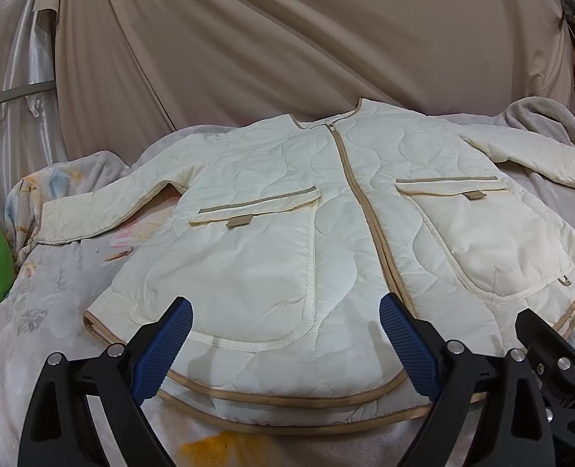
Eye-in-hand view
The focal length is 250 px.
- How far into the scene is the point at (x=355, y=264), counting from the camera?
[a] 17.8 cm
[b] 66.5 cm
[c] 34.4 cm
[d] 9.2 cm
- [a] 17.8 cm
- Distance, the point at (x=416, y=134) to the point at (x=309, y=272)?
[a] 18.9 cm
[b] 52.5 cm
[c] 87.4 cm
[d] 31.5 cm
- [d] 31.5 cm
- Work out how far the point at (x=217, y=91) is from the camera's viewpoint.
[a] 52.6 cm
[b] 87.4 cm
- [a] 52.6 cm
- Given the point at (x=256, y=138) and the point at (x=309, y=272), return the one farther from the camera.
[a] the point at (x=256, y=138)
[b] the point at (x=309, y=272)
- [a] the point at (x=256, y=138)
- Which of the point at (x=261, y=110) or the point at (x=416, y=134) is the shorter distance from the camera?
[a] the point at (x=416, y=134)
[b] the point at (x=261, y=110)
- [a] the point at (x=416, y=134)
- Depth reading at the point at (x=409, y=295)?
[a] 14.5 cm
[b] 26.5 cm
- [a] 14.5 cm
